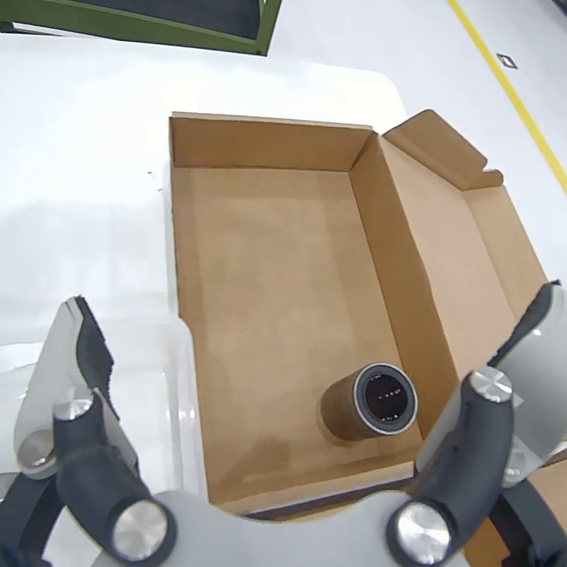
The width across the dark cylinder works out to 4.9 cm.
